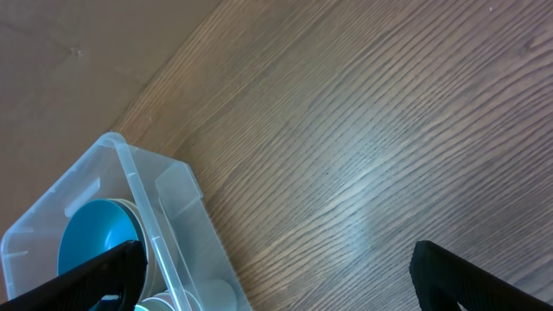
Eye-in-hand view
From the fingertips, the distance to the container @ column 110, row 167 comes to 38 cm.
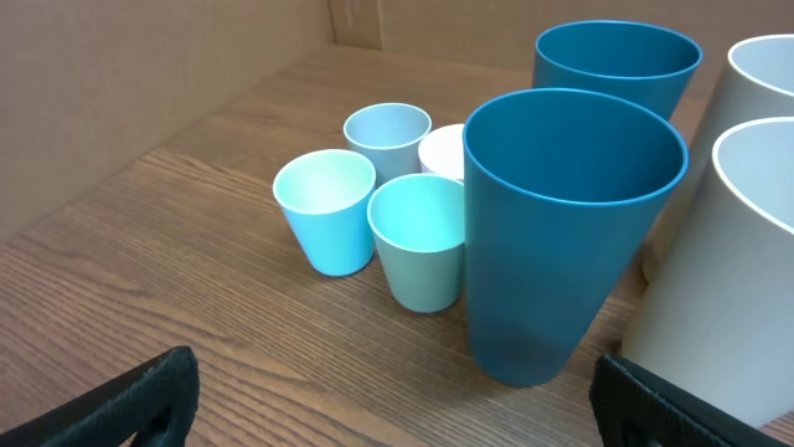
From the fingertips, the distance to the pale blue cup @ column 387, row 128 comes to 32 cm.
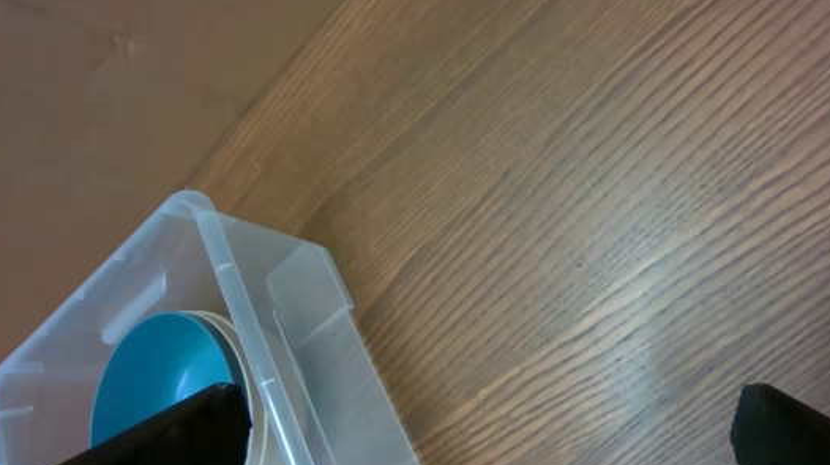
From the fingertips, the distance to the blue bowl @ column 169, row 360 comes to 44 cm.
